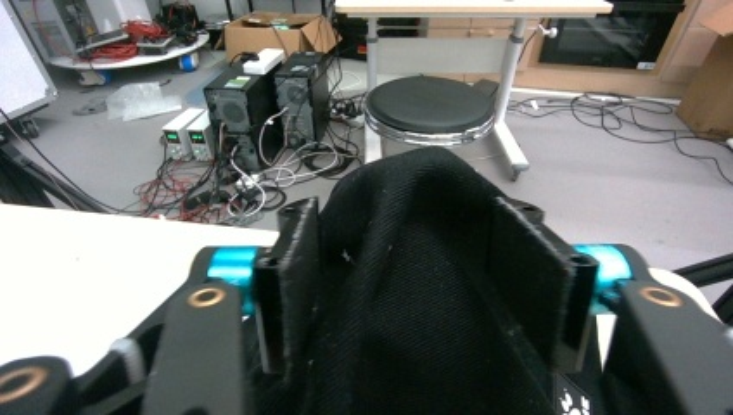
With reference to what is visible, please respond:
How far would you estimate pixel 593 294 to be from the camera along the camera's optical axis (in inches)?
2.87

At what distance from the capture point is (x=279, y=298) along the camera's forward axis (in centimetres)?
7.4

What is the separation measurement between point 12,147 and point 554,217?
1776 millimetres

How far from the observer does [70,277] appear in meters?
0.293

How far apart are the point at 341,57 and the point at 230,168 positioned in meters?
1.549

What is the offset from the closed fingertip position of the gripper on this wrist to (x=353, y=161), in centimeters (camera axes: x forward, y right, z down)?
(151.5, -6.6, -20.1)

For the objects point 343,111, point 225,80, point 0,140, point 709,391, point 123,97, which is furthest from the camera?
point 123,97

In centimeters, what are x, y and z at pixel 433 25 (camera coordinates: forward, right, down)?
(161.8, 28.6, -78.6)

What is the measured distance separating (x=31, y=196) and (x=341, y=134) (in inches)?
46.42

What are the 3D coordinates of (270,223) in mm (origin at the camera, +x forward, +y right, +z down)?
(1323, -338, 60)

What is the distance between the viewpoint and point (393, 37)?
5.376 ft

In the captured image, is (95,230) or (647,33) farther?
(647,33)

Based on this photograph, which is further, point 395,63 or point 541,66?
point 541,66

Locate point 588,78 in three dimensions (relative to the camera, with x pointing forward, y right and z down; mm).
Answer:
(2134, 1268, -733)

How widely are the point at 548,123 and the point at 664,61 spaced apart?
2.670ft

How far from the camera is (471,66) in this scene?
5.393 ft

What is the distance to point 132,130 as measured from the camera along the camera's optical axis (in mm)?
1898

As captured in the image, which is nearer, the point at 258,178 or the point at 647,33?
the point at 258,178

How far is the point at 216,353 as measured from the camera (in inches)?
2.10

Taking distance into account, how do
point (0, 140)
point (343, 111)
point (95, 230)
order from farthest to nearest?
point (343, 111) → point (0, 140) → point (95, 230)

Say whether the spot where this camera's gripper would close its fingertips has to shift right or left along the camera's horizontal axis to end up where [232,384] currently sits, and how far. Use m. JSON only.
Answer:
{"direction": "left", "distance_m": 0.026}

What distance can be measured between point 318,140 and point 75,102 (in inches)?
61.63

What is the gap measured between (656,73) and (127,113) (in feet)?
9.599

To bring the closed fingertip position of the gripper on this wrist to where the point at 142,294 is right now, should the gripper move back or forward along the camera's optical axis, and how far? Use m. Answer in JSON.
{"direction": "forward", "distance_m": 0.167}

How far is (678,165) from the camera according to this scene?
1.604 metres

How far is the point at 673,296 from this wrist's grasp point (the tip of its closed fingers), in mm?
66

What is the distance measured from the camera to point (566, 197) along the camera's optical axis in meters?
1.429
